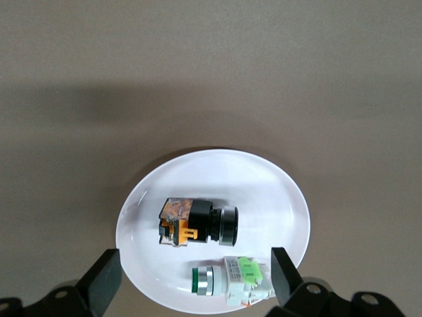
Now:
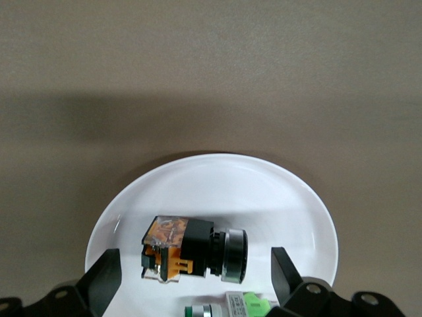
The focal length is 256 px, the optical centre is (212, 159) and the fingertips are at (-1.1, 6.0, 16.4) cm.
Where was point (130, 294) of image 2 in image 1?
[150, 259]
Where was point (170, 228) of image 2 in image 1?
[179, 207]
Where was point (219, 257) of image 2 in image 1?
[217, 226]
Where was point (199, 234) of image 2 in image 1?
[201, 210]
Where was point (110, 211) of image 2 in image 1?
[134, 194]
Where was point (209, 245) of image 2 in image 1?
[209, 218]
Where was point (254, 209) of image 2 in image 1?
[243, 190]
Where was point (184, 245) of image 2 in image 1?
[191, 218]
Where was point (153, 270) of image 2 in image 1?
[168, 237]
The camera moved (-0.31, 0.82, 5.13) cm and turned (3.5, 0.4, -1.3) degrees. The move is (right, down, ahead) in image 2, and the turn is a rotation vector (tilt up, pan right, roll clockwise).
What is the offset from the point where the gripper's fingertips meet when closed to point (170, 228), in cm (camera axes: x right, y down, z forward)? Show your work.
Same point in image 1: (179, 207)
Lens distortion: small
Without the rotation = (179, 207) rotated by (-3.5, -0.4, 1.3) degrees = (175, 223)
Parallax in x = 175 - 170 = 5 px, too small to triangulate
Depth by eye ~ 16.9 cm
Right of the camera = (x - centre x) * depth / focal length = (170 - 212) * 16.9 / 256 = -2.8 cm
Down from the camera = (y - centre y) * depth / focal length = (228 - 159) * 16.9 / 256 = 4.6 cm
Offset = (right, down, depth) - fingertips = (-2.8, 4.6, 16.9) - (-1.1, 6.0, 16.4) = (-1.7, -1.4, 0.5) cm
Would closing now pinch that exact spot? maybe
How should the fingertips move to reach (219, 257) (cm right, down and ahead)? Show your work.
Same point in image 1: (217, 226)
Lens distortion: small
Without the rotation = (217, 226) rotated by (-3.5, -0.4, 1.3) degrees = (214, 243)
Parallax in y = 243 - 257 = -14 px
Pixels from centre = 243 - 159 = 84 px
Depth = (focal length * move down - pixels from centre * move ahead) / parallax = (256 * 0.82 - 84 * 5.13) / (-14) = (209.92 - 430.92) / (-14) = -221 / (-14) = 15.8 cm
Right of the camera = (x - centre x) * depth / focal length = (219 - 212) * 15.8 / 256 = 0.4 cm
Down from the camera = (y - centre y) * depth / focal length = (257 - 159) * 15.8 / 256 = 6.0 cm
Offset = (right, down, depth) - fingertips = (0.4, 6.0, 15.8) - (-1.1, 6.0, 16.4) = (1.5, 0.0, -0.6) cm
Would closing now pinch that exact spot? yes
